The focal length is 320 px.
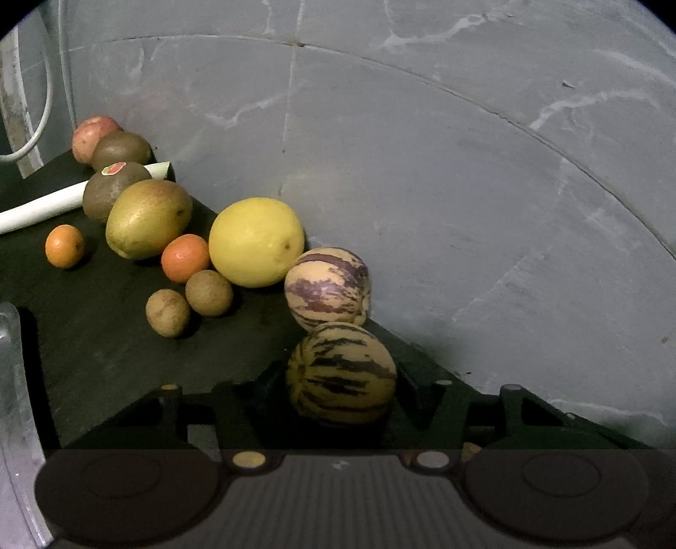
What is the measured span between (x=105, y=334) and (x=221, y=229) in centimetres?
10.3

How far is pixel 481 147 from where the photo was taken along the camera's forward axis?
0.340 feet

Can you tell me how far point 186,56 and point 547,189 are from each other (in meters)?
0.228

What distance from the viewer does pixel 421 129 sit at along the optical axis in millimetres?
113

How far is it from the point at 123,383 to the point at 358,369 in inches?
5.34

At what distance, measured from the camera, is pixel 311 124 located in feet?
0.461

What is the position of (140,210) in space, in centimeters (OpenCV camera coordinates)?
(-12.3, -5.0, 15.8)

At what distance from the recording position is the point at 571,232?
101 mm

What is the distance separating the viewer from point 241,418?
3.11 inches

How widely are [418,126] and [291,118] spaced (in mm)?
70

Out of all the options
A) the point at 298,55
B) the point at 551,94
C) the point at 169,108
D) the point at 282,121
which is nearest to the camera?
the point at 551,94

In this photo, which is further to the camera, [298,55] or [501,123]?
[298,55]

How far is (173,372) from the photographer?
0.155m

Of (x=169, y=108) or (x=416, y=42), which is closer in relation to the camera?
(x=416, y=42)

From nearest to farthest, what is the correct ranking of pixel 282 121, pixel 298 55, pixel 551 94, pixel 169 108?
pixel 551 94 → pixel 298 55 → pixel 282 121 → pixel 169 108

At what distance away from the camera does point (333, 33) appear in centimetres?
10.1

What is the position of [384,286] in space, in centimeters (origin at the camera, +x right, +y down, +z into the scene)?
(2.4, -0.4, 18.3)

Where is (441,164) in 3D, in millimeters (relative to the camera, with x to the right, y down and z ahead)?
(41, -53, 118)

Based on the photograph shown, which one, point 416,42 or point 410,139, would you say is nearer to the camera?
point 416,42

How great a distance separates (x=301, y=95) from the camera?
13.2cm

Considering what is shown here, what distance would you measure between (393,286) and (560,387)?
0.120 metres

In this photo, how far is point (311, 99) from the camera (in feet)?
0.429

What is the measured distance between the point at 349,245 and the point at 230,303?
0.077m
